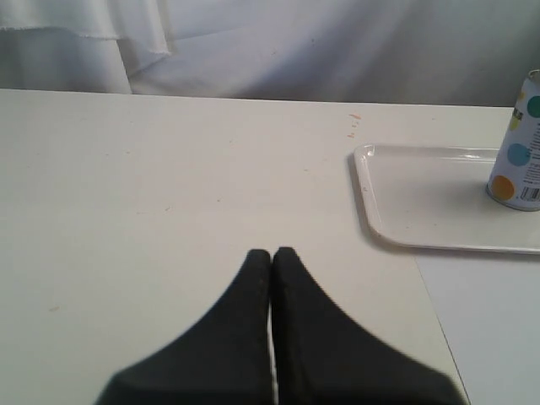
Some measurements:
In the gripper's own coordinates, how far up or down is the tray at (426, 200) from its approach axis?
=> Down 10.9 centimeters.
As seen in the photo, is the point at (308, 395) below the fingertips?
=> Yes.
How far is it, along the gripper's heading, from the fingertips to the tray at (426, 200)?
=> 33.0 centimeters.
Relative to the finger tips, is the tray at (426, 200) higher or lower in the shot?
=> Higher.
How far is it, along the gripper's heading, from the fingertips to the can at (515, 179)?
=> 31.8 centimeters.
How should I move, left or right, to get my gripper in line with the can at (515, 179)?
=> Right.
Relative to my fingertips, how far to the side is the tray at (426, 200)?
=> Right 17.5 centimeters.
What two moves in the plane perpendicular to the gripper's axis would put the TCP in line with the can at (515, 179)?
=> Right 26.0 centimeters and down 8.0 centimeters.
